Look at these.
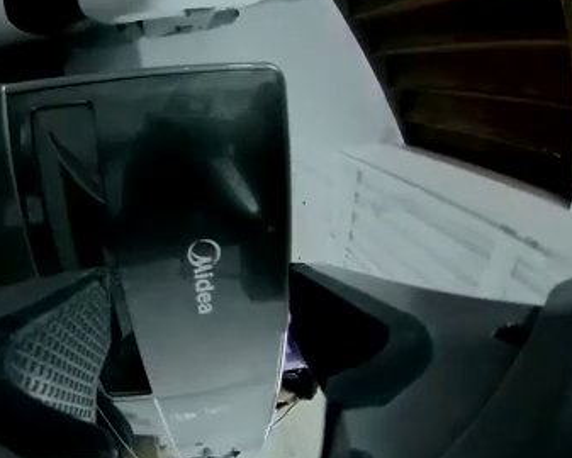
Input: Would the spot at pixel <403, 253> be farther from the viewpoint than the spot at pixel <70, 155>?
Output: yes
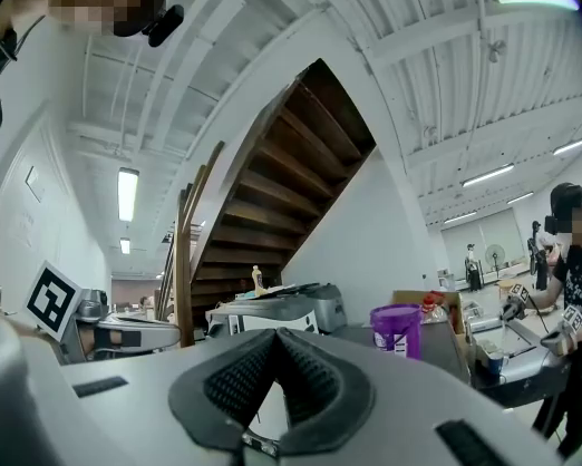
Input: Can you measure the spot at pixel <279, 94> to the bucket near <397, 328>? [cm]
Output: ~142.8 cm
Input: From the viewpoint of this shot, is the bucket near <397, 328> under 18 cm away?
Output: no
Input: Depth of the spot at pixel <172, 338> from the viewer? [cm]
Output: The depth is 14.7 cm.
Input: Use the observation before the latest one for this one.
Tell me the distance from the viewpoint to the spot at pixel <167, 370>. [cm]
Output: Looks like 14.8 cm.
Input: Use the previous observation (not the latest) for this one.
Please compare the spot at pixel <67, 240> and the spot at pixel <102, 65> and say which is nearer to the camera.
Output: Closer: the spot at pixel <67, 240>
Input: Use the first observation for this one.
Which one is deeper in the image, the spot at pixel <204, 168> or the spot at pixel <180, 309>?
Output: I'd go with the spot at pixel <180, 309>.
